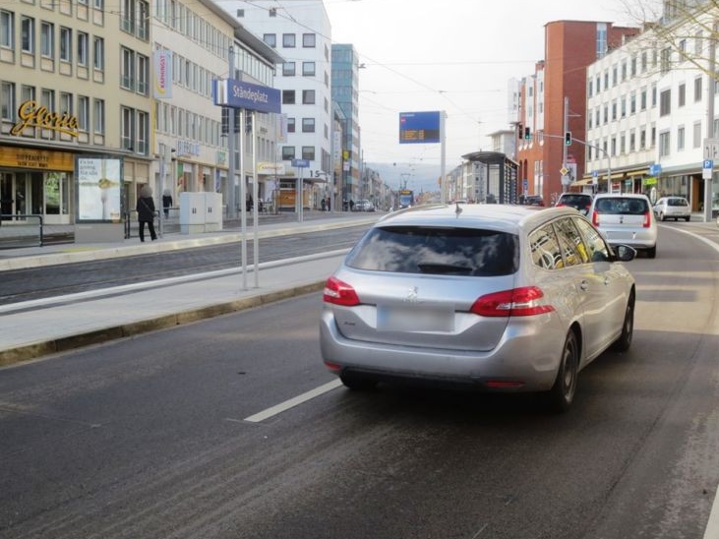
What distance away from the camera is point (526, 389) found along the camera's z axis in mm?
5809

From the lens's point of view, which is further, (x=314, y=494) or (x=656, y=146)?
(x=656, y=146)

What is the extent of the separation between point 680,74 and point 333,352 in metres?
61.8

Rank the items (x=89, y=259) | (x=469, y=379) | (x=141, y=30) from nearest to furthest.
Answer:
(x=469, y=379)
(x=89, y=259)
(x=141, y=30)

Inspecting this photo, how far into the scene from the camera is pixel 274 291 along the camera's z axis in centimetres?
1378

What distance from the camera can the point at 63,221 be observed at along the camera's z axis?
45841 mm

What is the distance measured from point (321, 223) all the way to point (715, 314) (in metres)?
32.8

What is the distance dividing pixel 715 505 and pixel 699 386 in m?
2.99

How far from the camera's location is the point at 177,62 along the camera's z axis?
59.0m

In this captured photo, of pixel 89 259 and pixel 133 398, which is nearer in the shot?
pixel 133 398

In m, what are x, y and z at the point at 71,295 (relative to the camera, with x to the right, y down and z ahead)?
(-4.67, 0.42, 14.10)

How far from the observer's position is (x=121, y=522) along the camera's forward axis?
418 centimetres

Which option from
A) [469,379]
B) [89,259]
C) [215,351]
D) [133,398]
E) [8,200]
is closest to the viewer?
[469,379]

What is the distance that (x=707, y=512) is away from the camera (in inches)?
170

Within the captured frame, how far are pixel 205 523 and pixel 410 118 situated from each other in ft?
154

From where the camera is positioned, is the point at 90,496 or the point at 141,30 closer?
the point at 90,496

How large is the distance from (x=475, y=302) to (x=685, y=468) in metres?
1.64

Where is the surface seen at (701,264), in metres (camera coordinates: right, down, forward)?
(7.79, -0.12, 19.78)

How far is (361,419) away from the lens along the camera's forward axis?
6146mm

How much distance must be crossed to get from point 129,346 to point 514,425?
16.5 ft

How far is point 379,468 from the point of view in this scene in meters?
5.02

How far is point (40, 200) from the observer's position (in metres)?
44.5

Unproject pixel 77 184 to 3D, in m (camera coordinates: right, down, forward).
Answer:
(-8.79, -2.65, 27.13)
